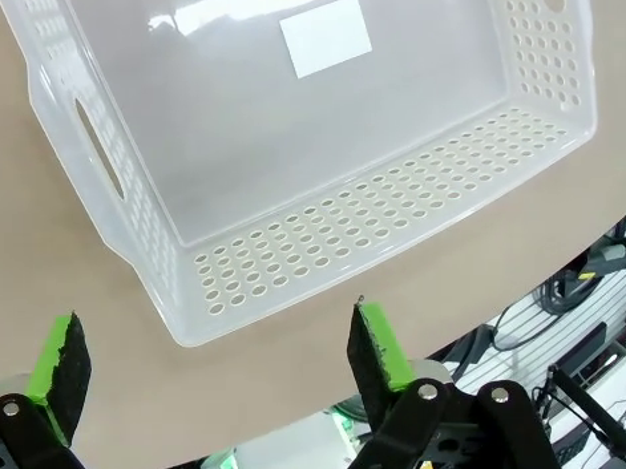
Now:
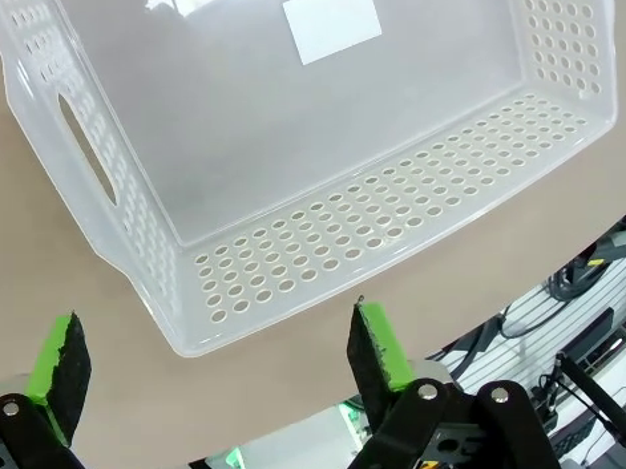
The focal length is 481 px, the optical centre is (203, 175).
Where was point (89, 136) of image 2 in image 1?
[101, 137]
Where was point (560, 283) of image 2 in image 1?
[551, 297]
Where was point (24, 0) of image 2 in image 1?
[45, 12]
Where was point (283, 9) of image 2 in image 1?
[280, 27]
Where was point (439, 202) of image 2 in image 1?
[424, 206]
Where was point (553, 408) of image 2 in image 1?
[546, 421]
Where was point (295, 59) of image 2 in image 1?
[291, 73]
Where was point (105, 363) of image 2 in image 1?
[107, 359]
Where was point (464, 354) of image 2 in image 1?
[456, 365]
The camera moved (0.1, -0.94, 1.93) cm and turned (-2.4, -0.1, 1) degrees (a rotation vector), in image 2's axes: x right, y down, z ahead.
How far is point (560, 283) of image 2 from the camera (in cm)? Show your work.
In image 1: (551, 297)
Lens distortion: too large to triangulate
Depth ≈ 54.9 cm
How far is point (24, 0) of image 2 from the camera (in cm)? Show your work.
In image 1: (45, 12)
Lens distortion: too large to triangulate
Depth ≈ 18.4 cm
